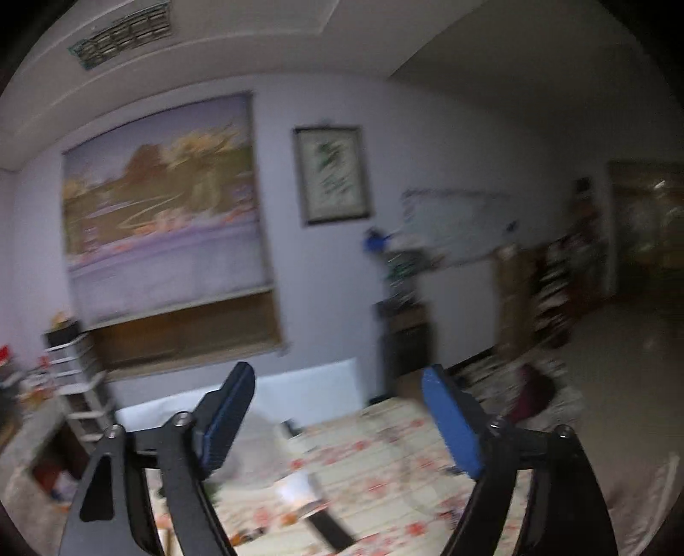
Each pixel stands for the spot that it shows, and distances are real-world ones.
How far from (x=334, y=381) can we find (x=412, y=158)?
1751 millimetres

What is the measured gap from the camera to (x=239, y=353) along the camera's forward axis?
1665 mm

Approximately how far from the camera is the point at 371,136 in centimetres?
170.4

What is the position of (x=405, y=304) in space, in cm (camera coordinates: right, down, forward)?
(46.8, 6.3, 177.3)

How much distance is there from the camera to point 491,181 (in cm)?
220.2

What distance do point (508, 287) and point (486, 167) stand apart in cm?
125.0

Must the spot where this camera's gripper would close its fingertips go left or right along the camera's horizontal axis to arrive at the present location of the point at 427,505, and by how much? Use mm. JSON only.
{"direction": "right", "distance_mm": 260}

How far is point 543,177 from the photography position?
2.598 meters

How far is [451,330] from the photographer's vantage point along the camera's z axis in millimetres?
2258

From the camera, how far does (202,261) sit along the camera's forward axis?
145.9cm

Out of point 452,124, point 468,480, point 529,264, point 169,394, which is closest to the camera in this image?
point 468,480

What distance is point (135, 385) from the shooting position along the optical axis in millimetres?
1408

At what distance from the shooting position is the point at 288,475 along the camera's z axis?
684mm

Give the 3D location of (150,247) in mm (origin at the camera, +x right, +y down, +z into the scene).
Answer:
(-1168, -297, 1318)

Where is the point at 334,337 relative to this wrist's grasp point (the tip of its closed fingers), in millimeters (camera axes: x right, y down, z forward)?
(-26, 263, 1727)

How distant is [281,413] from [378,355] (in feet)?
3.327

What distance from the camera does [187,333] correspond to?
1.606 metres

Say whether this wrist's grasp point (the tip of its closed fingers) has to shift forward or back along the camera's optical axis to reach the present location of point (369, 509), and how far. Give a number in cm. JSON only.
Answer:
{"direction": "forward", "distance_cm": 45.0}

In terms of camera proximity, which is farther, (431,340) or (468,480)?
(431,340)

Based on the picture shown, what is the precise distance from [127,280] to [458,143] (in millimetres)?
2919

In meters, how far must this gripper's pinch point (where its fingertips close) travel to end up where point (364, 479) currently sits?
0.805

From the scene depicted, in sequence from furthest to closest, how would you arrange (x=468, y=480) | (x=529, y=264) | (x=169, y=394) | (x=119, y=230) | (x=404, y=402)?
(x=529, y=264) → (x=169, y=394) → (x=119, y=230) → (x=404, y=402) → (x=468, y=480)

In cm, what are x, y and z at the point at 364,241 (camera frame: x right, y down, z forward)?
(18.9, -38.3, 181.8)

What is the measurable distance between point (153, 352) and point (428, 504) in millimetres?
1912

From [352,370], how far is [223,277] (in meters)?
0.956

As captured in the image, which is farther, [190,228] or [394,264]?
[394,264]

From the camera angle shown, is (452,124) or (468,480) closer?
(468,480)
